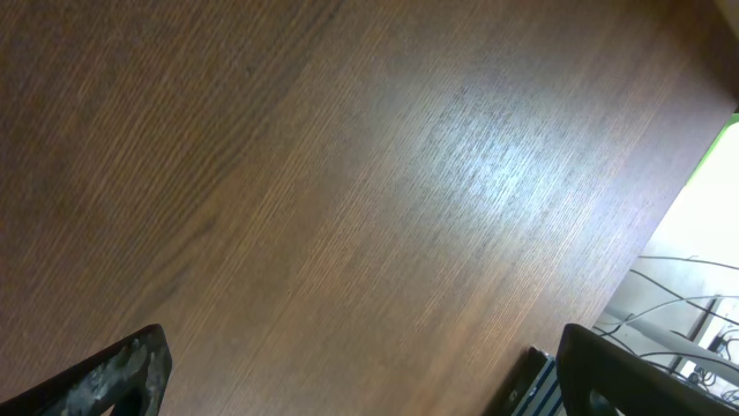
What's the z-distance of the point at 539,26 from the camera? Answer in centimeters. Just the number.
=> 28.6
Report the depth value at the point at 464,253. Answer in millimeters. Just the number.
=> 316
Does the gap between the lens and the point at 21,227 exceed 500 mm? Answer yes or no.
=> No.
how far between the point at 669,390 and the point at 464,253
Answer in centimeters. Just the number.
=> 25.6
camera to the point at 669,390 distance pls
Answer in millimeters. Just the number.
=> 62
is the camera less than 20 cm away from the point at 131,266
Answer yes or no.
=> No.
